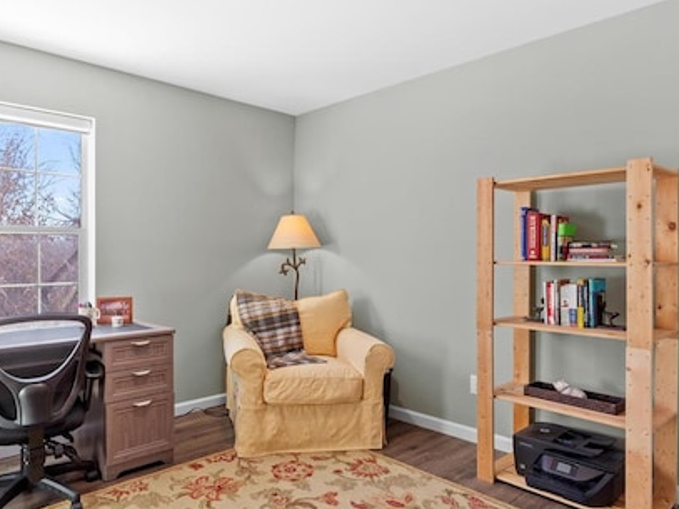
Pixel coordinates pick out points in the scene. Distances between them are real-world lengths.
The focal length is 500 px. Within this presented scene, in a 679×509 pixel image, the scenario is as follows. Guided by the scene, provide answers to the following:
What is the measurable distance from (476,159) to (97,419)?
109 inches

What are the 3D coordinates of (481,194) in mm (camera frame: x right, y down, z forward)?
(743, -319, 2850)

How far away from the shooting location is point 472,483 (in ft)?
9.05

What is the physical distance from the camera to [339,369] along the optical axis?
305cm

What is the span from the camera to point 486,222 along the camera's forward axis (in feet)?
9.33

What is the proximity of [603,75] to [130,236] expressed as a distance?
9.78 feet

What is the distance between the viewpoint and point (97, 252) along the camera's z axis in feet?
10.4

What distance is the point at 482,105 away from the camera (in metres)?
3.36

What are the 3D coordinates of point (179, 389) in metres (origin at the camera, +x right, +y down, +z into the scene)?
(-1.20, 1.01, 3.61)

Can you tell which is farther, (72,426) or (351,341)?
(351,341)

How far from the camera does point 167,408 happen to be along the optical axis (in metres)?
2.79

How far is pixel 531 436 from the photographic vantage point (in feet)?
9.00

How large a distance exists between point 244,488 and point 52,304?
1.72 metres

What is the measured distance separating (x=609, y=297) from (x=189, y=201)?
2754 mm

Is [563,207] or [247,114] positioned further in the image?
[247,114]

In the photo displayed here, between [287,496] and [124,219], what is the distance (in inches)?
82.0

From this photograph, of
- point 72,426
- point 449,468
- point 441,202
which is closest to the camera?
point 72,426

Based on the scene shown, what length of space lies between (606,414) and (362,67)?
246 centimetres

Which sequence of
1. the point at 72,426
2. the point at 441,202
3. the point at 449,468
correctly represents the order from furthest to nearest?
1. the point at 441,202
2. the point at 449,468
3. the point at 72,426

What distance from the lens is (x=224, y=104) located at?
156 inches

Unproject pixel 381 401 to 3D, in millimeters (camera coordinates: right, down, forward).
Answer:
(240, 897, 3105)

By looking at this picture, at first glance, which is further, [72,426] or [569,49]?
[569,49]

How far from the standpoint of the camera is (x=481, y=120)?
3.37 m
